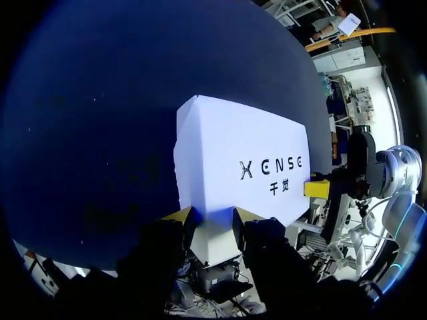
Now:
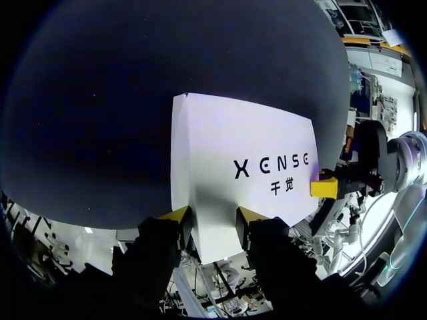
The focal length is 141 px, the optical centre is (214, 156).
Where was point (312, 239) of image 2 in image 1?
[328, 248]
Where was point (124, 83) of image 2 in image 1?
[128, 89]
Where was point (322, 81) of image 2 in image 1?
[301, 87]
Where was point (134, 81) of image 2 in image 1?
[138, 87]
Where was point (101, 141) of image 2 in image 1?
[98, 152]
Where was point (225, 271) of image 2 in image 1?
[246, 307]
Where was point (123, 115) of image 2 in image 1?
[125, 120]
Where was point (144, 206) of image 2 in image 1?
hidden
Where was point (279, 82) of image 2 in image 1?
[268, 90]
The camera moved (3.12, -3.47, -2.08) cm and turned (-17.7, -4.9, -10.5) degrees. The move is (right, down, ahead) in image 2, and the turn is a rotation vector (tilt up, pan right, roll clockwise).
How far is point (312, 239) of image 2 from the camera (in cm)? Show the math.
Same point in image 1: (328, 248)
Lens distortion: too large to triangulate
Estimated depth ≈ 120.9 cm
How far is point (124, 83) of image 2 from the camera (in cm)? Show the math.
Same point in image 1: (128, 89)
Lens distortion: too large to triangulate
Estimated depth ≈ 10.6 cm
